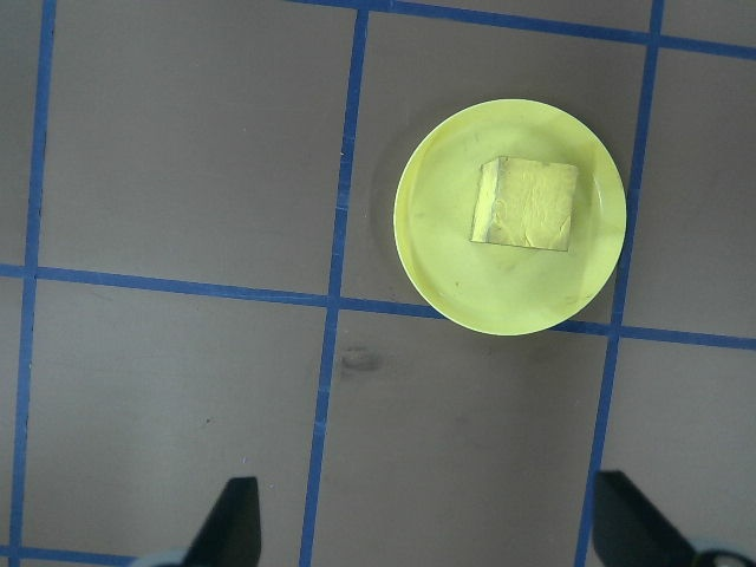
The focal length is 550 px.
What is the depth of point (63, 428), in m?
0.447
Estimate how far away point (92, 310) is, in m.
0.439
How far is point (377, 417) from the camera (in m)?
0.457
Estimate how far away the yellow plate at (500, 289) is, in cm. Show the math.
Real size ~ 18.5 cm
Opposite edges: (509, 99), (509, 334)
Size in pixels = 334 - 99 = 235 px
Depth = focal length * real size / size in pixels = 550 * 18.5 / 235 = 43.3 cm
